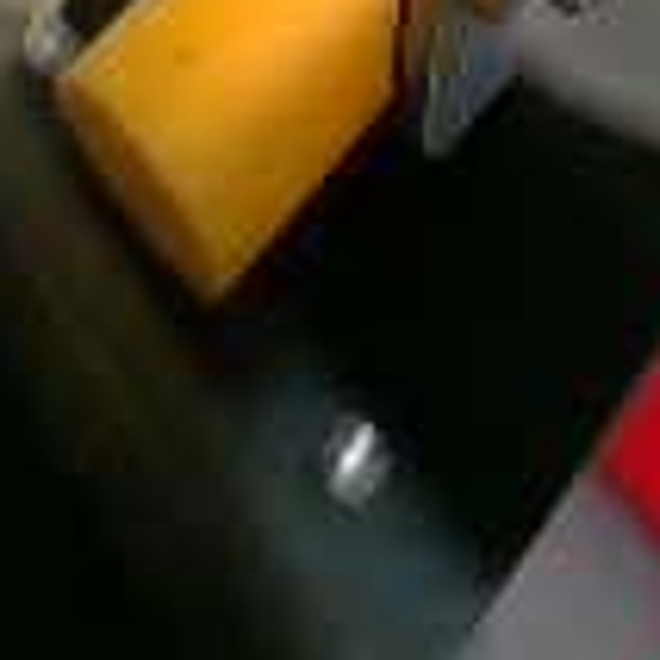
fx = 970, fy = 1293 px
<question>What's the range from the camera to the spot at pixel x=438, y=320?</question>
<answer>around 159 millimetres</answer>
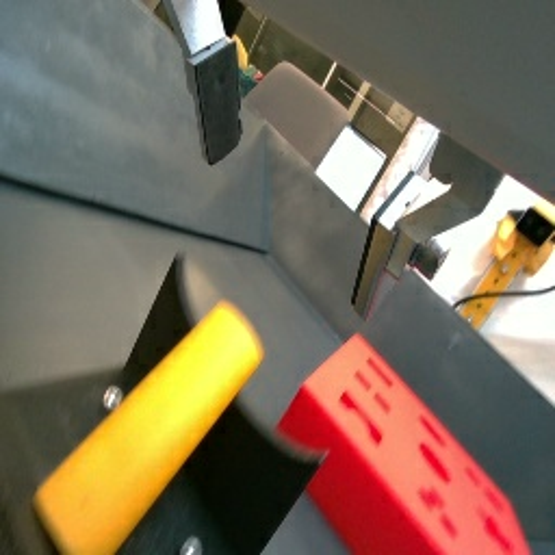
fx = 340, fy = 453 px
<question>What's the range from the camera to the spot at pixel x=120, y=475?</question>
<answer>around 130 millimetres</answer>
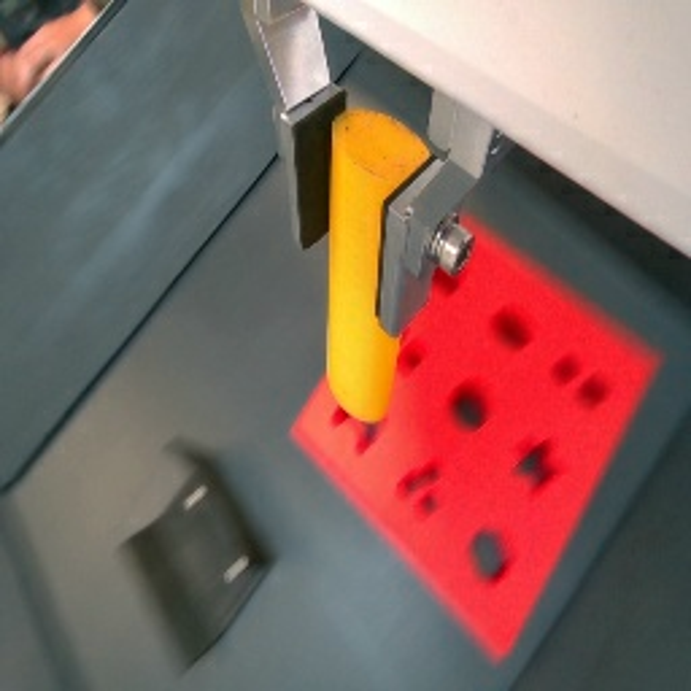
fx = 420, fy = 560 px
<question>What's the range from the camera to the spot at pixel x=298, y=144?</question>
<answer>around 128 millimetres</answer>
